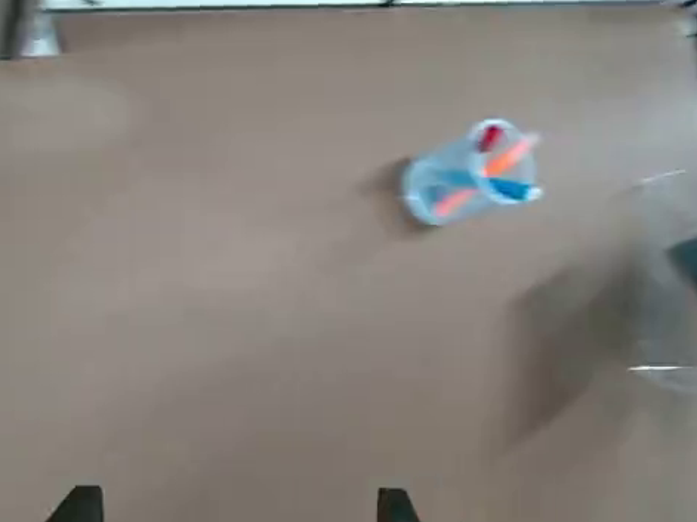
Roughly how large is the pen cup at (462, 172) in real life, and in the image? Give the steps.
True size ≈ 14.5 cm
Endpoints: (399, 189), (534, 153)
Apparent size = √((534 - 399)² + (189 - 153)²) = 140 px
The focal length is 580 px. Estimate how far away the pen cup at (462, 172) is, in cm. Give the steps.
Distance = focal length × true size / apparent size = 580 × 14.5 / 140 = 60.1 cm
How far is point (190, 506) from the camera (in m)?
0.481
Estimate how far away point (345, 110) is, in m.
0.616
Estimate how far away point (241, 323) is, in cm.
52.5
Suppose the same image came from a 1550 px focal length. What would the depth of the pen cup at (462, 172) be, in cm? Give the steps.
Distance = focal length × true size / apparent size = 1550 × 14.5 / 140 = 160.5 cm
